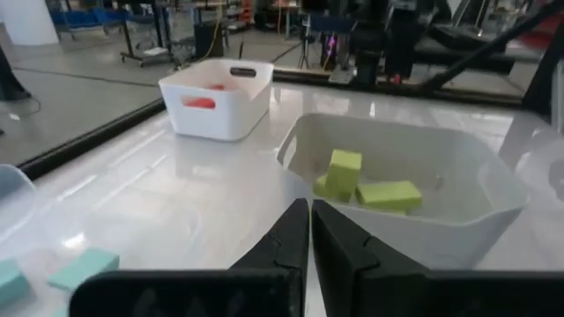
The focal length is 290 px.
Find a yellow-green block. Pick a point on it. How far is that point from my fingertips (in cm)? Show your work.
Where the fingertips would meet: pixel (310, 210), depth ≈ 11.0 cm
Yellow-green block: pixel (344, 173), depth ≈ 28.5 cm
Forward = object depth - fingertip depth = 28.5 - 11.0 = 17.5 cm
Right of the fingertips ≈ 4.9 cm
Down from the fingertips ≈ -0.7 cm
Total distance = √(forward² + right² + down²) = √(17.5² + 4.9² + (-0.7)²) = 18.2 cm
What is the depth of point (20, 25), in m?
4.32
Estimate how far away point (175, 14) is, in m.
4.33
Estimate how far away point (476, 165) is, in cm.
29.4
